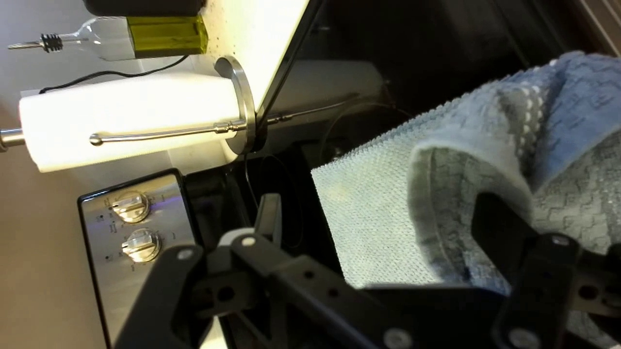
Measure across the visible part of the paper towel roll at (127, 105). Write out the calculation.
Actual size ≈ 11.4 cm
Endpoints: (123, 79), (137, 154)
Size in pixels = √((137 − 123)² + (154 − 79)²) = 76 px
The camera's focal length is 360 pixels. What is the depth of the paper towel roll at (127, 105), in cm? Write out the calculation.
Depth = focal length × actual size / size in pixels = 360 × 11.4 / 76 = 54.0 cm
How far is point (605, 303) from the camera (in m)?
0.114
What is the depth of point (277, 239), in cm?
13.4
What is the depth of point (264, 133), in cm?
55.3
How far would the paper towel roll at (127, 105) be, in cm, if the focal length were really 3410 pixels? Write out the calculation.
Depth = focal length × actual size / size in pixels = 3410 × 11.4 / 76 = 511.5 cm
